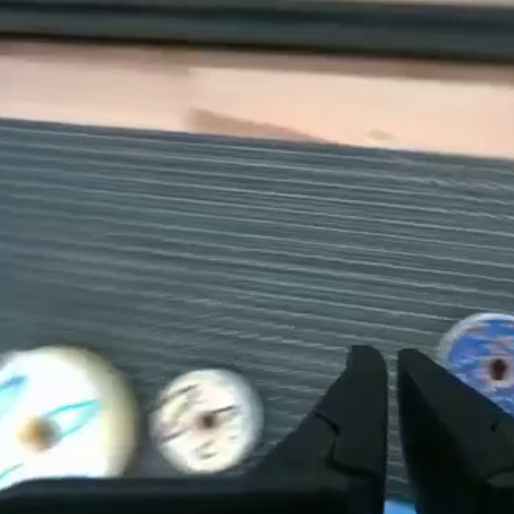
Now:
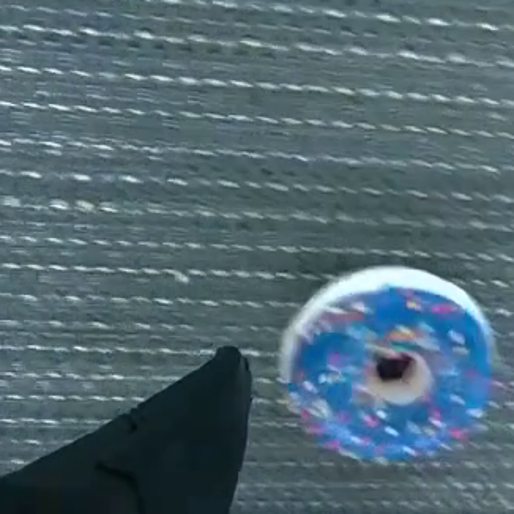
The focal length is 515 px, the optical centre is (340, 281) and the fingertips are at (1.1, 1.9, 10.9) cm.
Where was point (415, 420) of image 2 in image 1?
[511, 395]
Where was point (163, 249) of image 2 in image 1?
[378, 298]
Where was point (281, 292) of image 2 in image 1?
[435, 325]
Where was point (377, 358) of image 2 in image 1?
[485, 360]
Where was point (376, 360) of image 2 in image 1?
[485, 360]
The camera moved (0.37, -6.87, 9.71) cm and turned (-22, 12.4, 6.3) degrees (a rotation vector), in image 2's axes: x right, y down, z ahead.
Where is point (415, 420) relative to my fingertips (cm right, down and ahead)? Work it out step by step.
Match in image 1: (511, 395)
Lens distortion: small
Without the rotation = (511, 395) rotated by (22, -12.4, -6.3) degrees = (392, 181)
Disparity in y = 181 - 420 = -239 px
Pixels from centre = 181 - 281 = -100 px
Depth = (focal length × move down - pixels from centre × move ahead) / disparity = (515 × (-6.87) - (-100) × 9.71) / (-239) = (-3538.05 - (-971)) / (-239) = -2567.05 / (-239) = 10.7 cm
Right of the camera = (x - centre x) × depth / focal length = (415 - 340) × 10.7 / 515 = 1.6 cm
Down from the camera = (y - centre y) × depth / focal length = (420 - 281) × 10.7 / 515 = 2.9 cm
From the fingertips = (right, down, depth) - fingertips = (1.6, 2.9, 10.7) - (1.1, 1.9, 10.9) = (0.5, 1.0, -0.2) cm
Would the fingertips close on that exact spot? yes
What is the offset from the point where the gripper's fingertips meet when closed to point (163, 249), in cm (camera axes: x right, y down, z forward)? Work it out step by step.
Match in image 1: (378, 298)
Lens distortion: small
Without the rotation = (378, 298) rotated by (22, -12.4, -6.3) degrees = (254, 93)
Disparity in y = 93 - 249 = -156 px
Pixels from centre = 93 - 281 = -188 px
Depth = (focal length × move down - pixels from centre × move ahead) / disparity = (515 × (-6.87) - (-188) × 9.71) / (-156) = (-3538.05 - (-1825.48)) / (-156) = -1712.57 / (-156) = 11.0 cm
Right of the camera = (x - centre x) × depth / focal length = (163 - 340) × 11.0 / 515 = -3.8 cm
Down from the camera = (y - centre y) × depth / focal length = (249 - 281) × 11.0 / 515 = -0.7 cm
From the fingertips = (right, down, depth) - fingertips = (-3.8, -0.7, 11.0) - (1.1, 1.9, 10.9) = (-4.9, -2.6, 0.1) cm
Would the fingertips close on that exact spot? no
